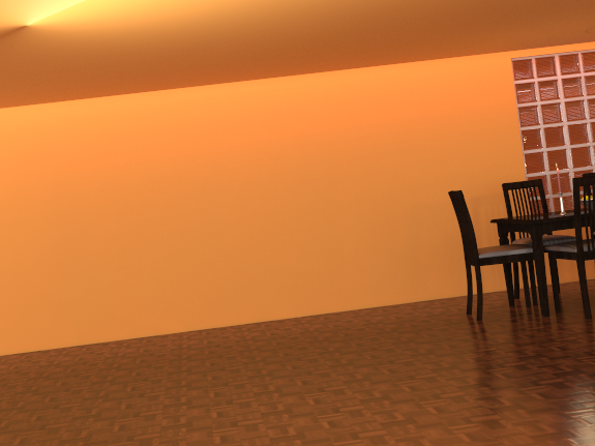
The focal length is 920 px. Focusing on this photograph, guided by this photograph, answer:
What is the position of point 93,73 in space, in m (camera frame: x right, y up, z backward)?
(-1.16, 0.85, -5.13)

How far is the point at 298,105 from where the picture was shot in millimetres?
6749

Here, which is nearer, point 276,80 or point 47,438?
point 47,438

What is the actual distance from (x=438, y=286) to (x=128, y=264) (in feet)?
7.50

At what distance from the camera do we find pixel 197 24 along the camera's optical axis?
13.4 ft

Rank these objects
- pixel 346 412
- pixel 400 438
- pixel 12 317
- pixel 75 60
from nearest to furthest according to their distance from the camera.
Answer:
pixel 400 438 < pixel 346 412 < pixel 75 60 < pixel 12 317

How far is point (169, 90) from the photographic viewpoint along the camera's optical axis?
6634 mm

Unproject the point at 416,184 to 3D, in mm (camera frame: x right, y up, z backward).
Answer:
(879, 286, -6864)

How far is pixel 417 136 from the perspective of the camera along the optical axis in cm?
686

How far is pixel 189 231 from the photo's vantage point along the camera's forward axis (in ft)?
21.9

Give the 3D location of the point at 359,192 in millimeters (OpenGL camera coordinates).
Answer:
(456, 224, -6813)

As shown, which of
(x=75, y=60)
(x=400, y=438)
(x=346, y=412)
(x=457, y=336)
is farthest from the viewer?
(x=457, y=336)

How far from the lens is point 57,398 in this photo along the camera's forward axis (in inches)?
185

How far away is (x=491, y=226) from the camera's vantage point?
6.93 metres

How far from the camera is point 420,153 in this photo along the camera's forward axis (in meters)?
6.86

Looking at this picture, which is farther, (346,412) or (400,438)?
(346,412)

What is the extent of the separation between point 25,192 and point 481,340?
342cm

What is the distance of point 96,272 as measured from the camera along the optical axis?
21.6 ft

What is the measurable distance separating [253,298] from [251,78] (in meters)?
1.63

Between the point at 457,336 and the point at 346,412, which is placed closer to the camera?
the point at 346,412

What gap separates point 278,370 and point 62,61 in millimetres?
1942

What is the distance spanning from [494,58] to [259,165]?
6.36 feet

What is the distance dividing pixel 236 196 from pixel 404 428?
3.53 meters
